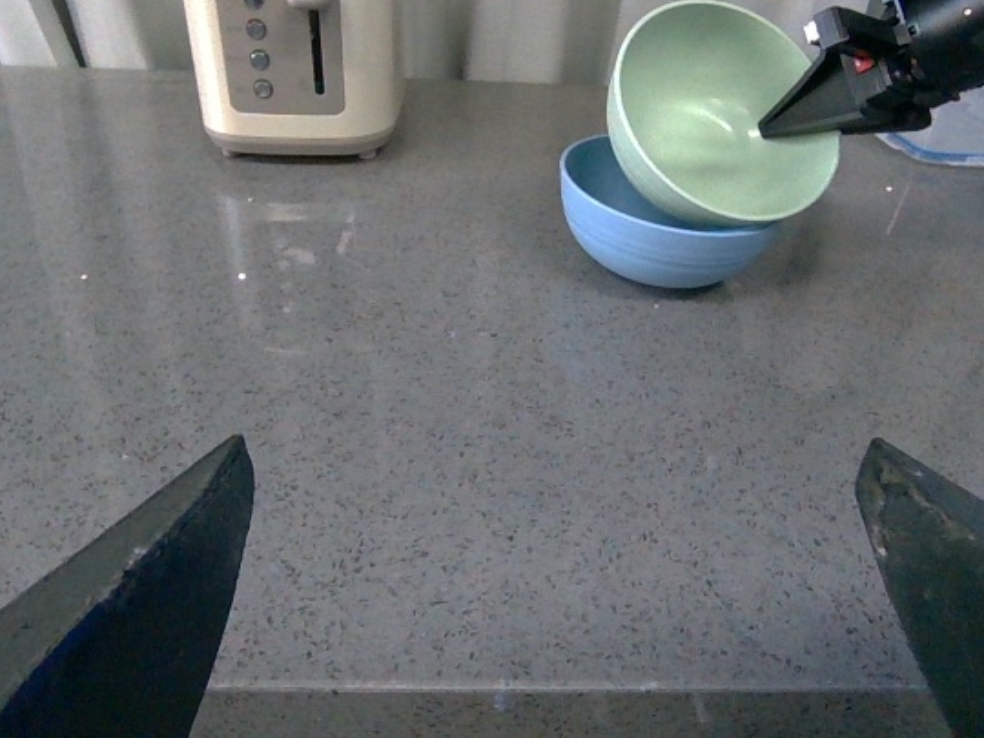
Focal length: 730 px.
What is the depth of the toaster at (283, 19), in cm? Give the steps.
Actual span ≈ 14.5 cm
Edges: (187, 22), (397, 16)
Apparent span = √((397 - 187)² + (22 - 16)²) = 210 px
Distance = focal length · actual span / apparent span = 730 · 14.5 / 210 = 50.4 cm
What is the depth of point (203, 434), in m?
0.312
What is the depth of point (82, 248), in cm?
44.9
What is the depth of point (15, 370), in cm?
34.4
